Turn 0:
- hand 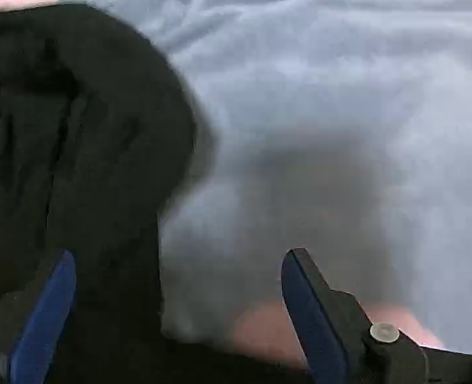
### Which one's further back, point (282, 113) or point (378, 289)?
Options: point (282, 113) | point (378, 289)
point (282, 113)

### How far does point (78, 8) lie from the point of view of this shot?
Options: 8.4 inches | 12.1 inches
8.4 inches

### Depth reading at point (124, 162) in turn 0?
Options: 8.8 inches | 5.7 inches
8.8 inches

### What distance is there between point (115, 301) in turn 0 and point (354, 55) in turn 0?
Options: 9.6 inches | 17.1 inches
9.6 inches

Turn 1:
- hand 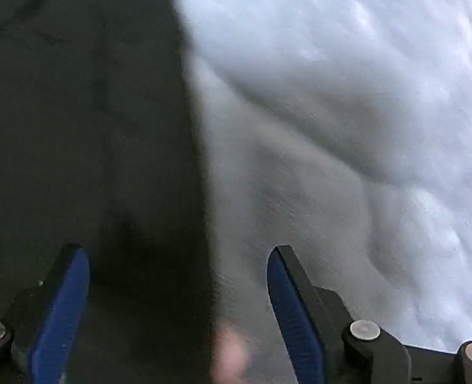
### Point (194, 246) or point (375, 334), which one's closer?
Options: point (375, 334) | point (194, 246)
point (375, 334)

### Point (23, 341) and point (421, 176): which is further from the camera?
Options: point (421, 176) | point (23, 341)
point (421, 176)

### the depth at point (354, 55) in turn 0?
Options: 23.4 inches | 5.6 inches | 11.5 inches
11.5 inches

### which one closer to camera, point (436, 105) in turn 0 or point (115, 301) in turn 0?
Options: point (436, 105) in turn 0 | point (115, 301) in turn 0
point (115, 301) in turn 0

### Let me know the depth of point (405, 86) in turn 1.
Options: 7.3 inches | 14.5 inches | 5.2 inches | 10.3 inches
7.3 inches

